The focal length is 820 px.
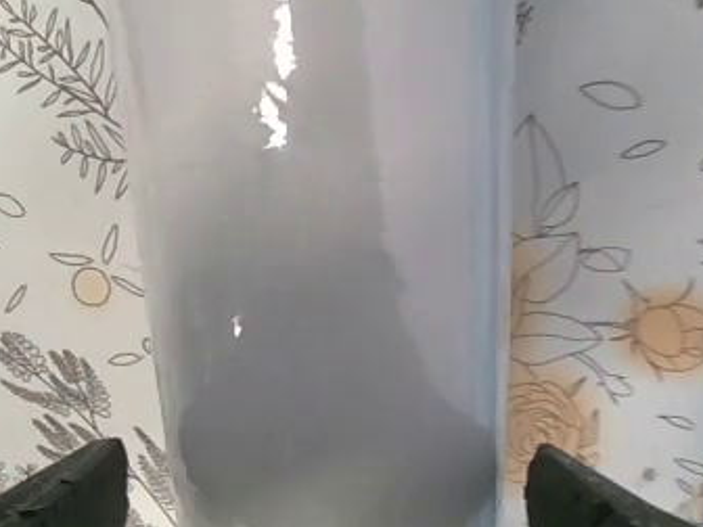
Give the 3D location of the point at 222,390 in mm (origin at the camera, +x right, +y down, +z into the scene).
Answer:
(-21, 21, 130)

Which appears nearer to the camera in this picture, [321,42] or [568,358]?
[321,42]

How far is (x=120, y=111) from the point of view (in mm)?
177

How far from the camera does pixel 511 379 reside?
189 mm

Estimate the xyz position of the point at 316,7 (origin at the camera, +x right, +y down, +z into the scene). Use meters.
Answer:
(-0.005, -0.035, 0.118)

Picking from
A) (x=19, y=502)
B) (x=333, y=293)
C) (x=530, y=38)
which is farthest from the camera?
(x=530, y=38)

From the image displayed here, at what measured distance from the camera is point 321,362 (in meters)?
0.128

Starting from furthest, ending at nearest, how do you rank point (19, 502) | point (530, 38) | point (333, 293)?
1. point (530, 38)
2. point (333, 293)
3. point (19, 502)

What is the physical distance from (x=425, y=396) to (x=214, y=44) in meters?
0.063

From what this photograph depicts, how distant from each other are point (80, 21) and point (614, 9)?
0.354ft

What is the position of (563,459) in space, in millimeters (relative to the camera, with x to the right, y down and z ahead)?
(34, 32, 130)

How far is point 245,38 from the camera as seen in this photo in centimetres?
11.9

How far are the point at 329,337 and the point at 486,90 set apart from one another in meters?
0.046

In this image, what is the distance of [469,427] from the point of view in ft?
0.451

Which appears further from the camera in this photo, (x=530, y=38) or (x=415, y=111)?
(x=530, y=38)

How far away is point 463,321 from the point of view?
13.4 centimetres

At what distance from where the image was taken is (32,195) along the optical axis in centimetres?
18.2

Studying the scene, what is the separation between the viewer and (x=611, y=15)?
16.9cm

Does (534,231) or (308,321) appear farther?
(534,231)

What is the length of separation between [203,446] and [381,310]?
0.038m

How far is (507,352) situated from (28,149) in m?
0.112

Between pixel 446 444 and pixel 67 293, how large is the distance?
99mm

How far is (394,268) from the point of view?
0.416 ft
